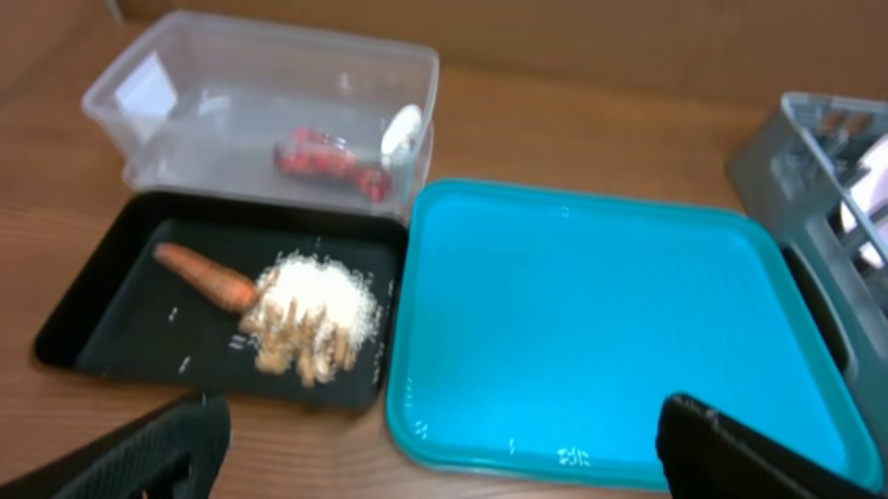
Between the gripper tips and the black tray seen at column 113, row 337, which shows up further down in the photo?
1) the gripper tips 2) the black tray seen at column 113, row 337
1
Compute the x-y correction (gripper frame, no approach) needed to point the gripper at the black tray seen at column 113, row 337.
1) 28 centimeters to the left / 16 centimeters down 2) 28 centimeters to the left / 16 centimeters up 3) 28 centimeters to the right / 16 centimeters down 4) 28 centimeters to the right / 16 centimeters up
1
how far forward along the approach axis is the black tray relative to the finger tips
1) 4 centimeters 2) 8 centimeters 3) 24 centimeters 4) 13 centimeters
3
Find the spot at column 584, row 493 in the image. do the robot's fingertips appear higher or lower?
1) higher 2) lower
1
